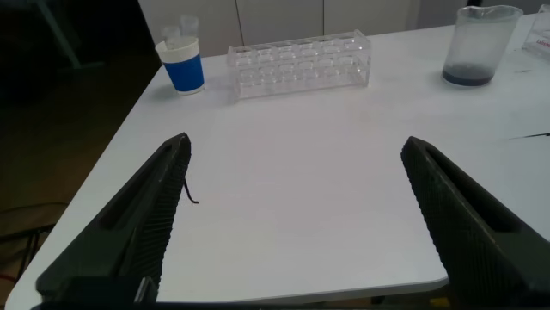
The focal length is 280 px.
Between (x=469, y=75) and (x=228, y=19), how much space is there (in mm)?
1105

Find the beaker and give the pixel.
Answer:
[479, 47]

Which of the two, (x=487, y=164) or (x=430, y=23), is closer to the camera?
(x=487, y=164)

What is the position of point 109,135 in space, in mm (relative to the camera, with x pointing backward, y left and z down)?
(-1914, 1110, -127)

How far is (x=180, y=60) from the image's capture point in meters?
0.491

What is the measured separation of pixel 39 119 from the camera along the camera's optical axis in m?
2.212

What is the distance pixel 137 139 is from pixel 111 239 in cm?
41.4

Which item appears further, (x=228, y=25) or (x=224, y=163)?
(x=228, y=25)

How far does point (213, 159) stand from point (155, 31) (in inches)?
42.08

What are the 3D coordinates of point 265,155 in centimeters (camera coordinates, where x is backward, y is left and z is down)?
(-37.9, 0.6, 0.2)

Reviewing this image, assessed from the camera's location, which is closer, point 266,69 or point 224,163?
point 224,163

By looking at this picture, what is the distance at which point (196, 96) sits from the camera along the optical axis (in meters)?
0.532

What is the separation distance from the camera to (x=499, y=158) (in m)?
0.326

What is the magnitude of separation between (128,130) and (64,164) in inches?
64.56

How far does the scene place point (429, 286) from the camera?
0.772 ft

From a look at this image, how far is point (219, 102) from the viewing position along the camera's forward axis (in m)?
0.501

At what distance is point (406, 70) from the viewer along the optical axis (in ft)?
1.689

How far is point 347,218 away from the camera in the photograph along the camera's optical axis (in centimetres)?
29.0
